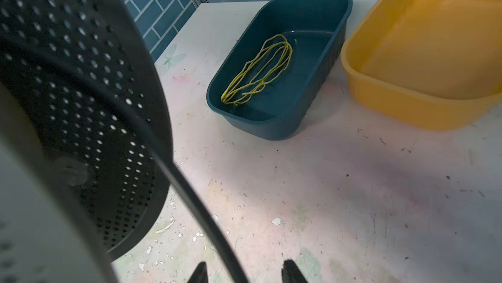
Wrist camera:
Q: find the forward offset of the yellow bin at x=431, y=53 from the fingertips along the gripper's pointing direction
In meters, please.
A: 0.235
Q: The distance from the gripper fingertips to the dark teal bin at x=307, y=16 is what (meters)?
A: 0.408
Q: Does pointing the jaws straight at the yellow bin at x=431, y=53 require an upward or a downward shift in the gripper camera image?
A: up
